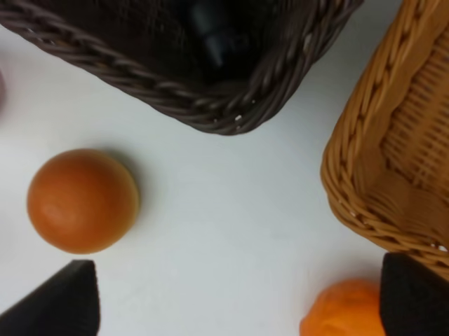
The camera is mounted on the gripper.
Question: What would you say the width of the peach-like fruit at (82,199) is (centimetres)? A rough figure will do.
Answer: Approx. 6 centimetres

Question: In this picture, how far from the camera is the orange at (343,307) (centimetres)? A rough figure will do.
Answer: Approx. 23 centimetres

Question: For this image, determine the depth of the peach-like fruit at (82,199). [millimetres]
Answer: Approx. 250 millimetres

